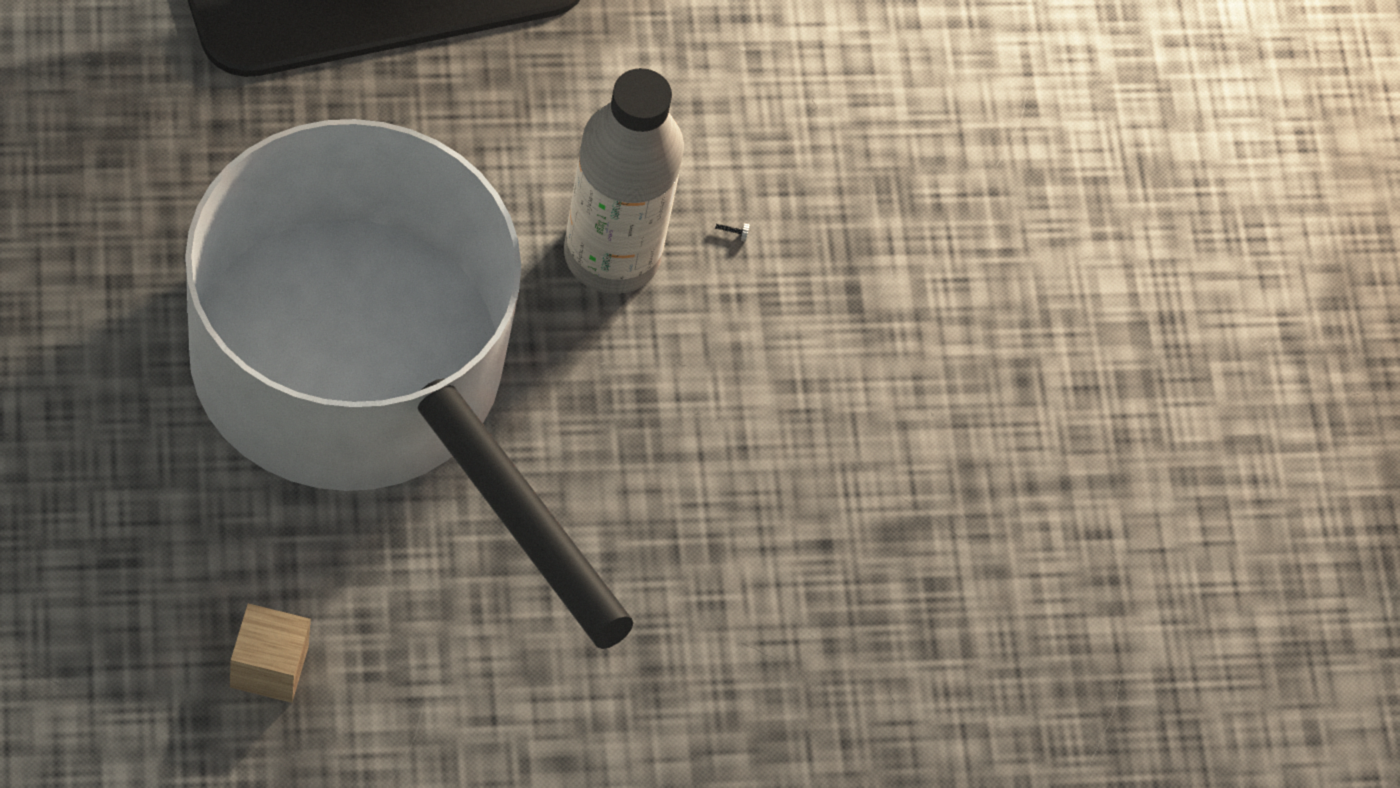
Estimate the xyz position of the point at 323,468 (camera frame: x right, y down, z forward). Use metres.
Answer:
(-0.193, 0.038, 2.120)

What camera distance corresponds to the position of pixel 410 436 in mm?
2102

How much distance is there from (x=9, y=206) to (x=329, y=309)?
18.1 cm

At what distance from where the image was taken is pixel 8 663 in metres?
2.073

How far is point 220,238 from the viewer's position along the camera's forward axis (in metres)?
2.159

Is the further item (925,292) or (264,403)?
(925,292)

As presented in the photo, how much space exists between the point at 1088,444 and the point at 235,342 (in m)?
0.456

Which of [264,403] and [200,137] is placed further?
[200,137]

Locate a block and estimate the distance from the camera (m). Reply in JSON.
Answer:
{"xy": [269, 653], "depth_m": 2.056}

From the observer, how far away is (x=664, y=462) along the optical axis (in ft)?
7.123

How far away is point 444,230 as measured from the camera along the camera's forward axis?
2196mm

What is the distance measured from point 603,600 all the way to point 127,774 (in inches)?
10.28

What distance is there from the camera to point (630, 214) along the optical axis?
2146mm

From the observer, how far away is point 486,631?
2112mm

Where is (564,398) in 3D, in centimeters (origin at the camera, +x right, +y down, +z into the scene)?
(-7.2, 0.2, 218.3)

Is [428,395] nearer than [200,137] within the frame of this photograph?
Yes

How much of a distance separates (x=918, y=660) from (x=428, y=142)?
0.368 metres

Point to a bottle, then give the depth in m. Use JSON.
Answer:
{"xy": [625, 186], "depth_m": 2.123}

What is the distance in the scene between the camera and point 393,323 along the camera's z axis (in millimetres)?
2188
